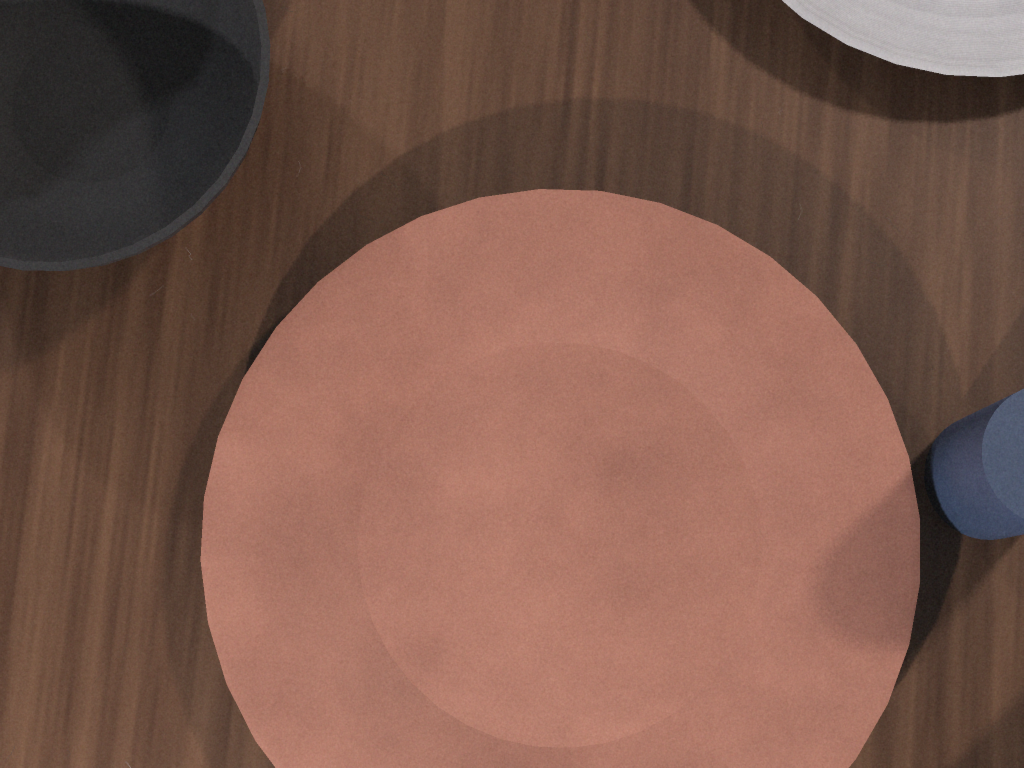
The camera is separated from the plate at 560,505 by 60.9 cm.
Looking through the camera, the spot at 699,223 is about 60.8 cm away.
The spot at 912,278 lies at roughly 62.5 cm from the camera.
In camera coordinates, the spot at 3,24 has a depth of 62.9 cm.
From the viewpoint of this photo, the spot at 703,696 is 59.9 cm away.
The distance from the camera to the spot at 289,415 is 60.3 cm.
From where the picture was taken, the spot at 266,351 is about 60.2 cm away.
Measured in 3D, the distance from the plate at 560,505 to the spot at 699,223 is 10.9 cm.
